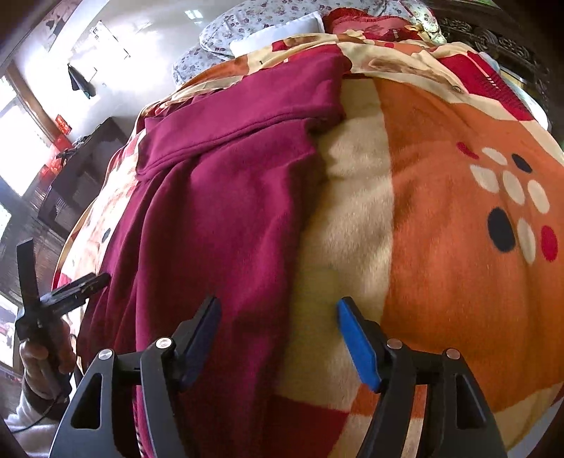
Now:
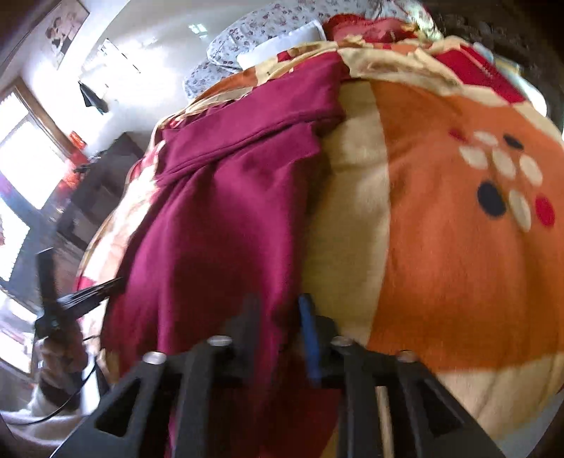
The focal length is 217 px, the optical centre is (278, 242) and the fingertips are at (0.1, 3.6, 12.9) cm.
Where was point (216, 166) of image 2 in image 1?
[200, 160]
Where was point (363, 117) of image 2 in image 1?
[365, 119]
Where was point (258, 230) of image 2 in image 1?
[244, 236]
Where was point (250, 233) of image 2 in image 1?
[236, 238]
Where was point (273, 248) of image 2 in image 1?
[261, 257]
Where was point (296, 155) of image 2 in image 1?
[289, 155]
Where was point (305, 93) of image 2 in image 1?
[301, 86]
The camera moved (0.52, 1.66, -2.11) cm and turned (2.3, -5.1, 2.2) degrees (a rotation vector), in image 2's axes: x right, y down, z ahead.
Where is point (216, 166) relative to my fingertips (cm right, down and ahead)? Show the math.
Match in image 1: (200, 160)
Lens distortion: too large to triangulate
Depth by eye ≈ 29.0 cm
Right of the camera ≈ -8.9 cm
Down from the camera ≈ -11.1 cm
From the fingertips = (right, down, depth) - fingertips = (-8.9, -11.1, 29.0) - (0.1, 3.6, 12.9) = (-9.0, -14.7, 16.1) cm
Between the fingers? no
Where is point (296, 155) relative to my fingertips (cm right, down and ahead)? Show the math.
Match in image 1: (289, 155)
Lens distortion: small
Without the rotation = (289, 155) rotated by (-2.3, 5.1, -2.2) degrees = (305, 164)
Shift in x = 305 - 296 = 9 px, too small to triangulate
Depth by eye ≈ 20.2 cm
Right of the camera ≈ 1.8 cm
Down from the camera ≈ -8.6 cm
From the fingertips = (right, down, depth) - fingertips = (1.8, -8.6, 20.2) - (0.1, 3.6, 12.9) = (1.7, -12.2, 7.3) cm
Between the fingers? no
